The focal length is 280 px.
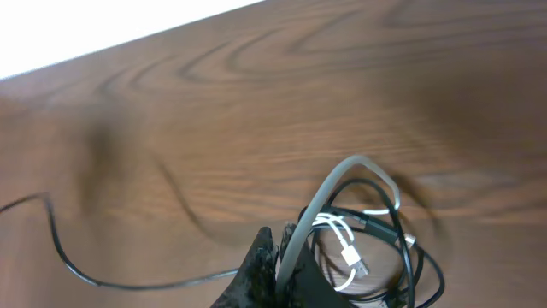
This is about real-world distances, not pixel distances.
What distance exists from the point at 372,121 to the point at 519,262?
19.6cm

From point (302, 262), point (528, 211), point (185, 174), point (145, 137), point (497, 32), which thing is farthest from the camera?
point (145, 137)

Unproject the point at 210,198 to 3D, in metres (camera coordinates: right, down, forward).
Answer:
(-0.086, 0.066, 0.395)

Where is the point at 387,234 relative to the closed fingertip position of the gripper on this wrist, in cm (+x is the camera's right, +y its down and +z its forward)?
(12.4, 5.2, 19.9)

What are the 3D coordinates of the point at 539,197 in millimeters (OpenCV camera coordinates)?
(258, 43, 264)

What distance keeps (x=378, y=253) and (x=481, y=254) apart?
96 millimetres

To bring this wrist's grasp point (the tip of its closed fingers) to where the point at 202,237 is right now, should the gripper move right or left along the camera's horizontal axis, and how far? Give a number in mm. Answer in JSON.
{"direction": "left", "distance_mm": 94}

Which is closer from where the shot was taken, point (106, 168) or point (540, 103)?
point (540, 103)

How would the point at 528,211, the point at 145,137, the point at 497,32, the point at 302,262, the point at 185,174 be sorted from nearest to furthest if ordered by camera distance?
1. the point at 302,262
2. the point at 528,211
3. the point at 497,32
4. the point at 185,174
5. the point at 145,137

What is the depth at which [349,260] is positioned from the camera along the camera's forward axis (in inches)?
12.18

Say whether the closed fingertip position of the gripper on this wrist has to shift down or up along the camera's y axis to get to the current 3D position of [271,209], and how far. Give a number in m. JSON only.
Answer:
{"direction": "down", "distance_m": 0.038}

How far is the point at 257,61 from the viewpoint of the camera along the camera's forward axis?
0.42 meters

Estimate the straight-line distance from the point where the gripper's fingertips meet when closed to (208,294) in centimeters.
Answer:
31.7

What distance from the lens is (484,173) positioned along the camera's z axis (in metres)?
0.28

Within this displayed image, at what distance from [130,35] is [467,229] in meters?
0.62

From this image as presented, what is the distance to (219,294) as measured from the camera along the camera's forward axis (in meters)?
0.36

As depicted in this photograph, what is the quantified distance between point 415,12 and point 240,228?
0.36 metres

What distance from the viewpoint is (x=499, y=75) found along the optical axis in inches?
11.88

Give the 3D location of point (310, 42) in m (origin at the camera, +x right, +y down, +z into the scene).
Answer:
(0.057, -0.159, 0.399)

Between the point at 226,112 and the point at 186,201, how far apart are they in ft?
0.48

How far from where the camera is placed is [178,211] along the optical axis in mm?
410

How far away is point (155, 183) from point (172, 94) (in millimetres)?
153

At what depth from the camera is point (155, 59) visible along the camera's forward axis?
509 millimetres

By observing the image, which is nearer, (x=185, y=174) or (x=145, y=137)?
(x=185, y=174)

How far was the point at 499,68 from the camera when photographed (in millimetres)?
303

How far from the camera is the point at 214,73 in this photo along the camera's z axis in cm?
45.0

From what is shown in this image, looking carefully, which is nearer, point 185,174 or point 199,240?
point 199,240
